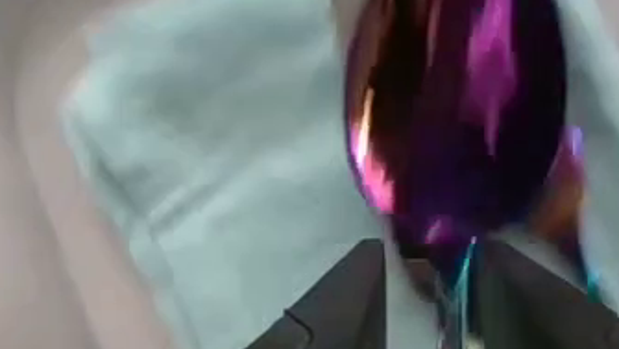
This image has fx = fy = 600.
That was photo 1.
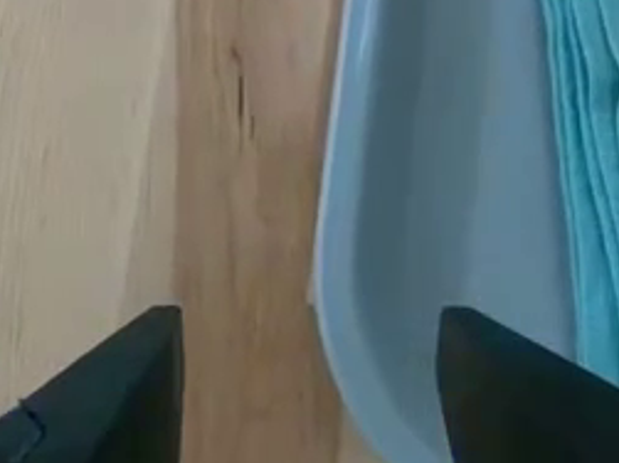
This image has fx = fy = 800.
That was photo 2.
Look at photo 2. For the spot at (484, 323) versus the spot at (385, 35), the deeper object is the spot at (385, 35).
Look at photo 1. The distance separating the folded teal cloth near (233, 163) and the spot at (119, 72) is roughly 4cm.
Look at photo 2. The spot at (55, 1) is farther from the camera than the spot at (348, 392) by 3cm.
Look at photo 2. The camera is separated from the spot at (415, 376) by 18cm.
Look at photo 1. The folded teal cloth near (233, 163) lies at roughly 14cm from the camera.
